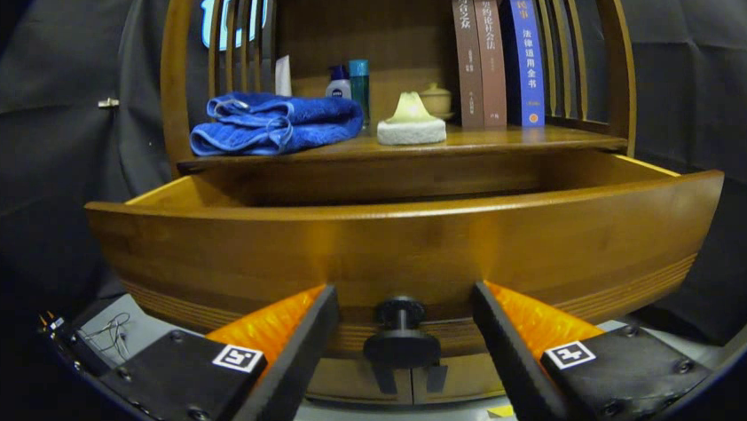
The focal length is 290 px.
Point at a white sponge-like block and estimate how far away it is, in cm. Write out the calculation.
Position in the image: (416, 132)
Edge pixels: (377, 133), (445, 130)
Size in pixels = sqrt((445 - 377)^2 + (133 - 130)^2) = 68 px
Actual size: about 7.0 cm
Depth = focal length * actual size / size in pixels = 290 * 7.0 / 68 = 29.9 cm
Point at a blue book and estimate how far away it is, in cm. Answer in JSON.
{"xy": [518, 17], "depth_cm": 36.9}
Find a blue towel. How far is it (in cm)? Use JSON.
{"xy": [270, 123], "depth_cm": 26.5}
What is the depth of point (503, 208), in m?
0.127
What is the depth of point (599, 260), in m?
0.136
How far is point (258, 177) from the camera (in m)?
0.380
